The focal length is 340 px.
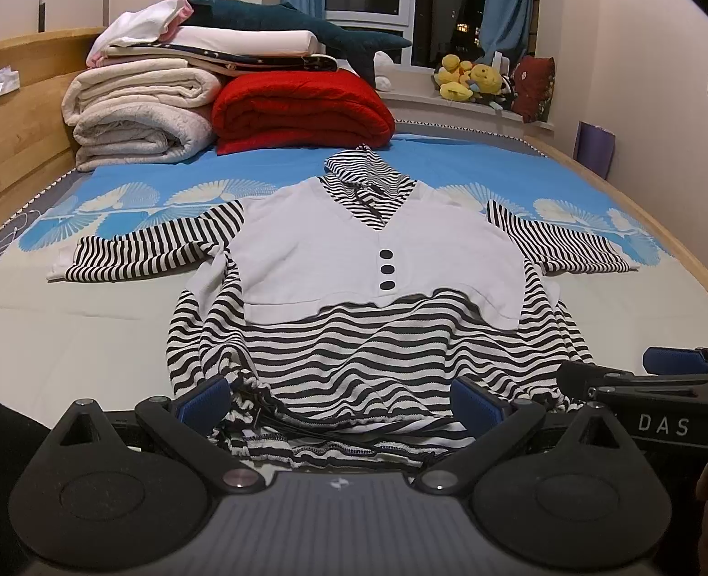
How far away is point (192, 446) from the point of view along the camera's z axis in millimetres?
68

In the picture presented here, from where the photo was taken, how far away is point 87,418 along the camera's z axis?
0.070 metres

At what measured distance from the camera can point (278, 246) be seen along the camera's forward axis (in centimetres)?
53.4

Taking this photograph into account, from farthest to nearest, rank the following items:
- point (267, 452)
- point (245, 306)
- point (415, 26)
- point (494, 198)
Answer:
point (415, 26)
point (494, 198)
point (245, 306)
point (267, 452)

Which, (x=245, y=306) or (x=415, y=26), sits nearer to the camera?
(x=245, y=306)

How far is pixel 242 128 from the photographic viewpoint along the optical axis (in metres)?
0.938

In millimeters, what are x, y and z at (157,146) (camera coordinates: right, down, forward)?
(-612, -452, 882)

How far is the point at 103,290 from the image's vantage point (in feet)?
1.437

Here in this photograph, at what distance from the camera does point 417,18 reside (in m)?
1.747

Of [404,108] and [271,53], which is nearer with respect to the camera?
[271,53]

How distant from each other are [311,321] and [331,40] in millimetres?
1069

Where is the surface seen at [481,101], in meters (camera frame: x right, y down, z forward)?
(0.646, -0.952, 1.465)

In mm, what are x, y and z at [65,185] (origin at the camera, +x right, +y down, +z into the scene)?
(-949, -353, 790)

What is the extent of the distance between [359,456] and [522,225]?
572mm

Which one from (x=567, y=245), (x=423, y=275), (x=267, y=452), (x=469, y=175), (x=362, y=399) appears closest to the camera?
(x=267, y=452)

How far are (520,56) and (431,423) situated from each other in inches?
90.13

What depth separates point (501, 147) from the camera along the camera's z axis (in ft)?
4.112

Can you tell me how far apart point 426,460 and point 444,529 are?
0.835 feet

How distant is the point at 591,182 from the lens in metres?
1.049

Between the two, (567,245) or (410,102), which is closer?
(567,245)

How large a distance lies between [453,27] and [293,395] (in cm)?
252.5

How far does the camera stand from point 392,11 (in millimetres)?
1713

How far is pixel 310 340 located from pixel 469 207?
53.0cm
